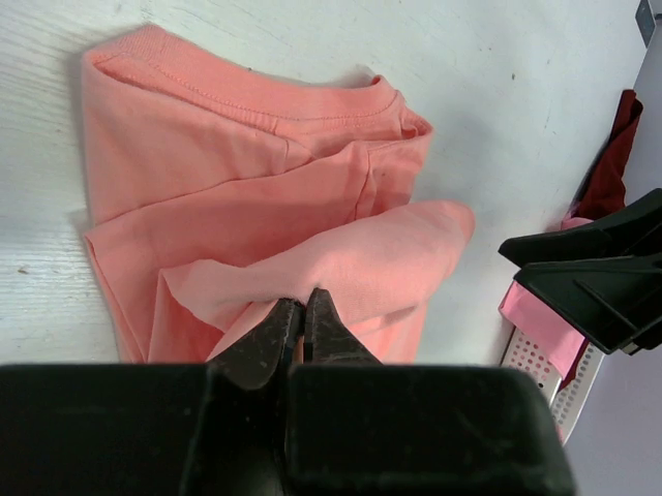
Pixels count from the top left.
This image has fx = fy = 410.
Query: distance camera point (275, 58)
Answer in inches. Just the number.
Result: 8.8
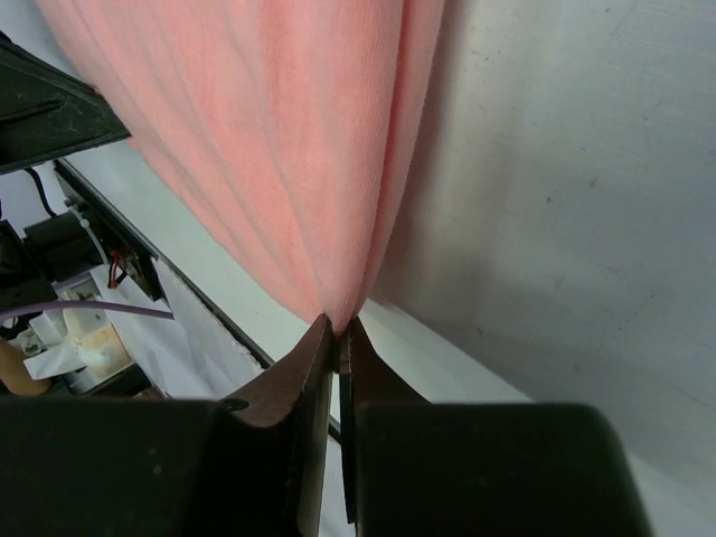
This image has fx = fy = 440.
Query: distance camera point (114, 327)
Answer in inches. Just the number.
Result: 34.7
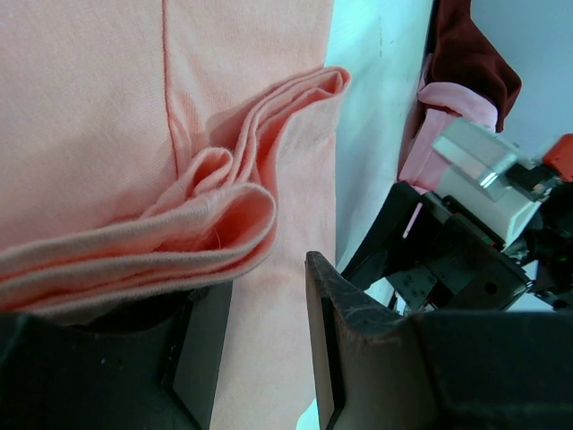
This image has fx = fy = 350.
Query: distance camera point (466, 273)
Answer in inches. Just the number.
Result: 9.0
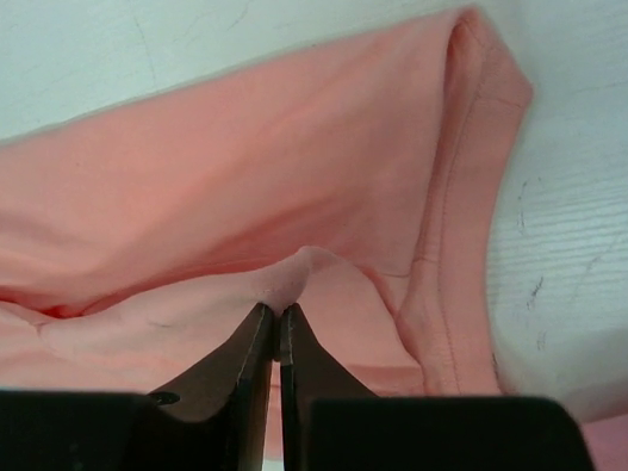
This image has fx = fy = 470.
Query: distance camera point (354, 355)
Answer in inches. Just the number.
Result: 9.3
